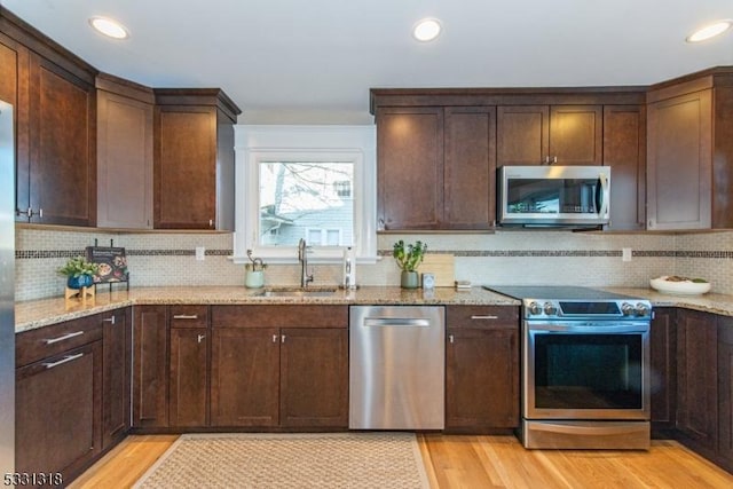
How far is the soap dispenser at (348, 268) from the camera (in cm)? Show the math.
Edge pixels: (349, 246), (349, 289)
True size ~ 33.6 cm
Apparent size = 289 - 246 = 43 px
Focal length ~ 380 px
Distance from the camera = focal length * true size / apparent size = 380 * 33.6 / 43 = 296.9 cm
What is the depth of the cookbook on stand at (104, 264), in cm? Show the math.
Edge pixels: (87, 260), (127, 260)
True size ~ 29.1 cm
Apparent size = 127 - 87 = 40 px
Distance from the camera = focal length * true size / apparent size = 380 * 29.1 / 40 = 276.4 cm
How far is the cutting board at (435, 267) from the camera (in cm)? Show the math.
Edge pixels: (418, 269), (455, 269)
True size ~ 30.0 cm
Apparent size = 455 - 418 = 37 px
Distance from the camera = focal length * true size / apparent size = 380 * 30.0 / 37 = 308.1 cm
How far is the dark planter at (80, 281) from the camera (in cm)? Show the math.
Edge pixels: (66, 283), (93, 280)
True size ~ 16.7 cm
Apparent size = sqrt((93 - 66)**2 + (283 - 280)**2) = 27 px
Distance from the camera = focal length * true size / apparent size = 380 * 16.7 / 27 = 235.0 cm
